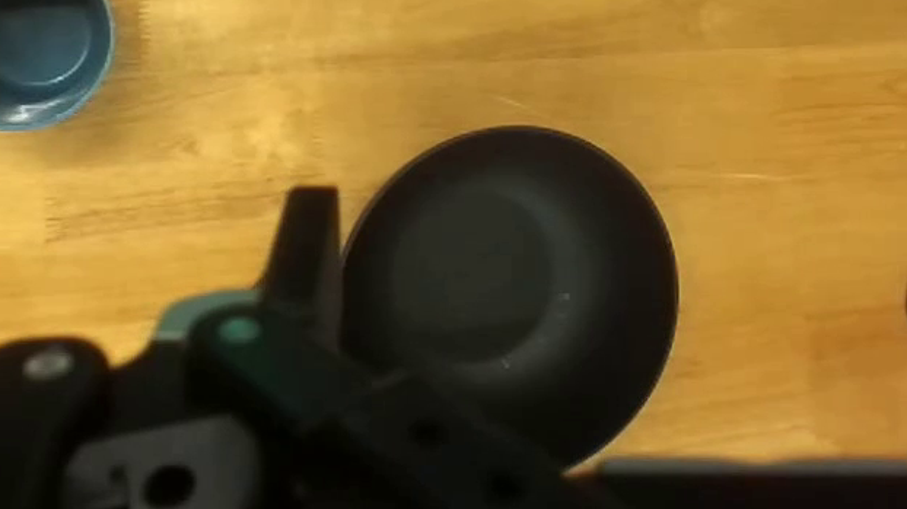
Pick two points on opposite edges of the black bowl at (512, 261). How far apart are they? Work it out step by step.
Real span ≈ 16.2 cm
Edge pixels: (373, 201), (668, 349)
Apparent span = √((668 - 373)² + (349 - 201)²) = 330 px
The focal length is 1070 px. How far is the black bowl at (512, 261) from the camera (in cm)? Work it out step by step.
Depth = focal length · real span / apparent span = 1070 · 16.2 / 330 = 52.5 cm
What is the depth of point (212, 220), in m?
0.531
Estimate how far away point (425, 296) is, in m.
0.549
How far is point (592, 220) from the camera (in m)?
0.551
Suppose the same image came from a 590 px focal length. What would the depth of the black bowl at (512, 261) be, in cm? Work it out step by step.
Depth = focal length · real span / apparent span = 590 · 16.2 / 330 = 29.0 cm
